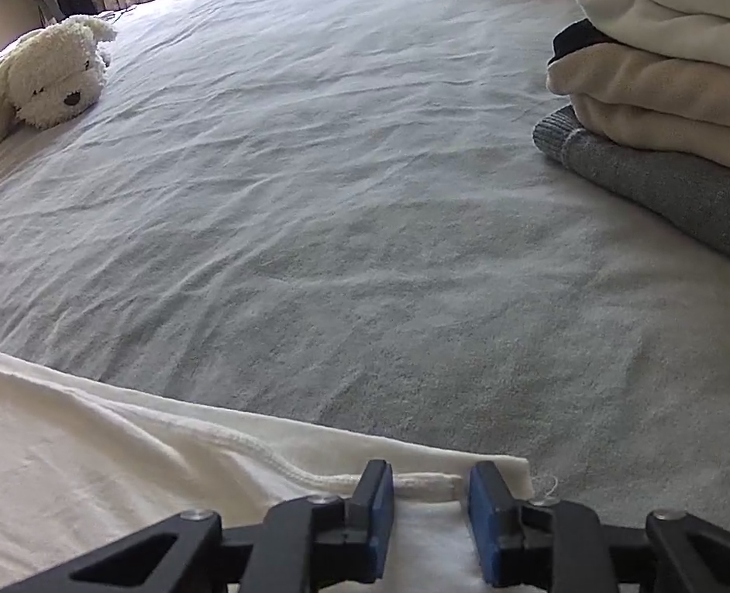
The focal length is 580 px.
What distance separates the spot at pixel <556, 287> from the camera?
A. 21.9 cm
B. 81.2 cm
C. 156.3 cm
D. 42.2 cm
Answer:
A.
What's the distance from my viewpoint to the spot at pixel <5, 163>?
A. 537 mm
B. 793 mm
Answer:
A.
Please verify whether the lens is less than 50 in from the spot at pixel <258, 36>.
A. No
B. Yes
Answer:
B.
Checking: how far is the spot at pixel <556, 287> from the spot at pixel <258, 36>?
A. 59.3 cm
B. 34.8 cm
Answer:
A.
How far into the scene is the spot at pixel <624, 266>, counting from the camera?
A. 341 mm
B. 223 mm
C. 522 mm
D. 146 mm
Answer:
B.
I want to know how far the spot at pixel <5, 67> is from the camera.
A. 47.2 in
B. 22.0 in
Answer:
B.
